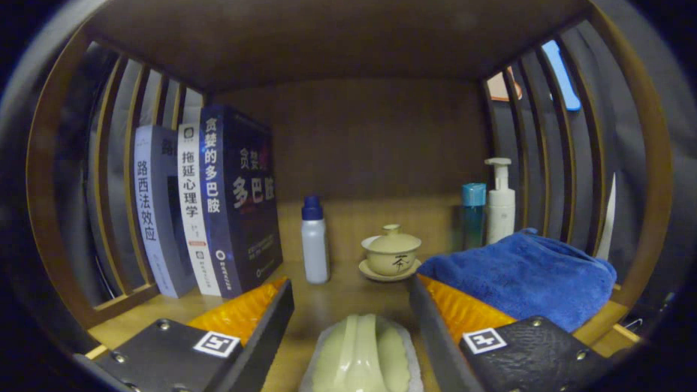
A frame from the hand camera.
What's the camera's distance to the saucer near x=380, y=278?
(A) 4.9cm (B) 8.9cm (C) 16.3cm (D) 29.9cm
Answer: D
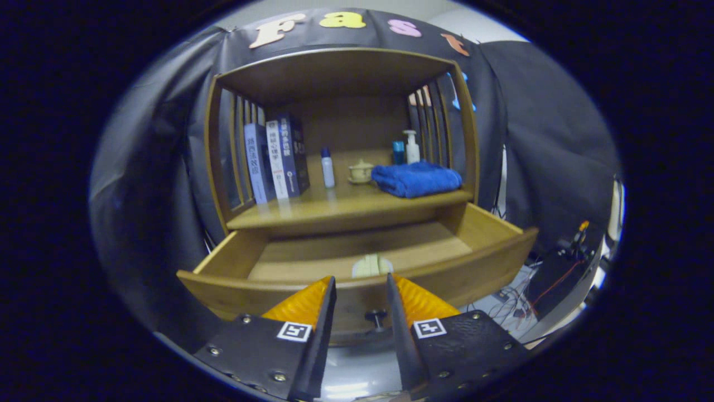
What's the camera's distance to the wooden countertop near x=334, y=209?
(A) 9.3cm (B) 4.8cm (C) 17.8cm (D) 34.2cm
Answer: D
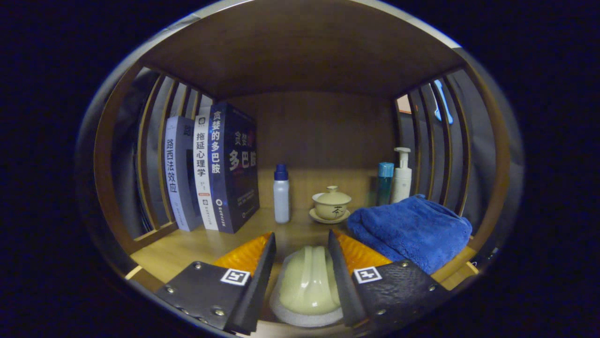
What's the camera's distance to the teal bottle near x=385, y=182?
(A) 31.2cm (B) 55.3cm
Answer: A
